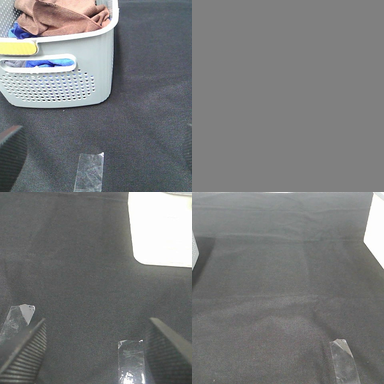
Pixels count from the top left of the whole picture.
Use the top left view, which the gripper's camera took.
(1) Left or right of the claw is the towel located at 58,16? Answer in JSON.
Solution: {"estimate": "left"}
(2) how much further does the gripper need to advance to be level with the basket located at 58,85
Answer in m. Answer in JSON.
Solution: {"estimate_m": 0.241}
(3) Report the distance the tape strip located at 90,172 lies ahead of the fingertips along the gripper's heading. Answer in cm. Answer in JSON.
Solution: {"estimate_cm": 16.7}
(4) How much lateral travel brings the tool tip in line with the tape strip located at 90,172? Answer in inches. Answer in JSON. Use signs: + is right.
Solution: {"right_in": -0.9}
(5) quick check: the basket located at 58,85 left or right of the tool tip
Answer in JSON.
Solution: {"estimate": "left"}
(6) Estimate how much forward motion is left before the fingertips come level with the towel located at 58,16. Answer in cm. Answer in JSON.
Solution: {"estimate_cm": 39.2}
